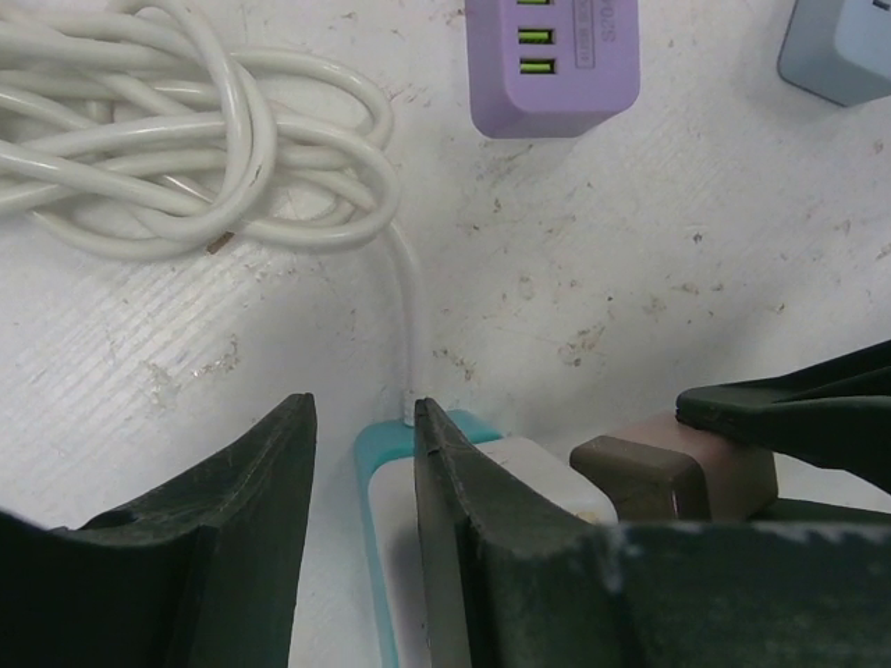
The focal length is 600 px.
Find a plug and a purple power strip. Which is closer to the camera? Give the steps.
Plug: at (861, 42), depth ~ 21.6 cm
Purple power strip: at (557, 48), depth ~ 19.3 cm
Comparison: 19.3 < 21.6
Closer: purple power strip
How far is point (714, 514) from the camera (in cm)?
16.7
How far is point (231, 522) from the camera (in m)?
0.073
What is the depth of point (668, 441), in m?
0.176
